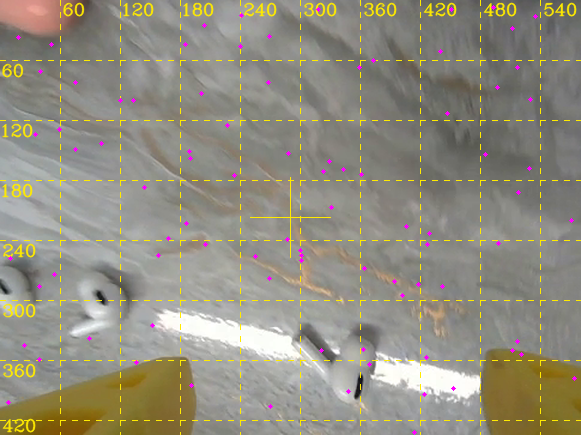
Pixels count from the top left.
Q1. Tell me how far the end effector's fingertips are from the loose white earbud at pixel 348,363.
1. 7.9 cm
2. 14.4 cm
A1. 1

